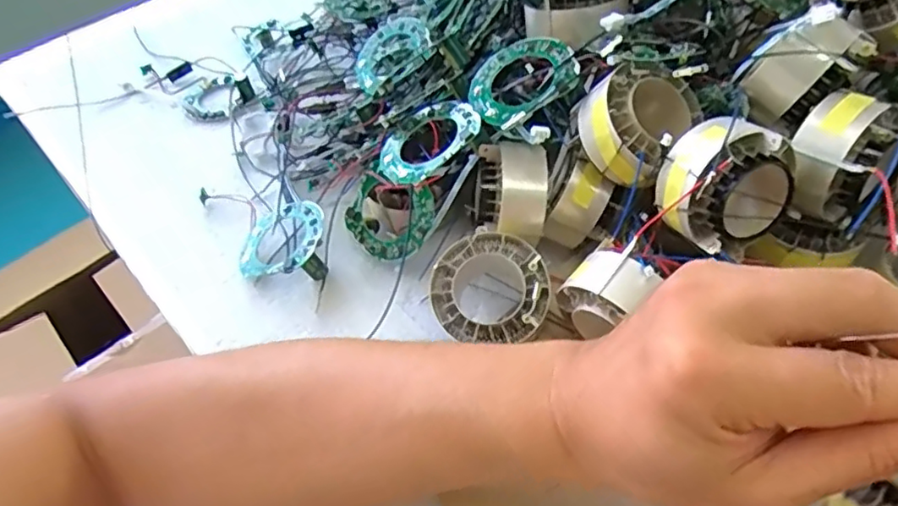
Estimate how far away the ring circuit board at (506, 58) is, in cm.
36.7
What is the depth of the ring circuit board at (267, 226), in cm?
41.3
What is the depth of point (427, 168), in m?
0.369
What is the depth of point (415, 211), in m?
0.396
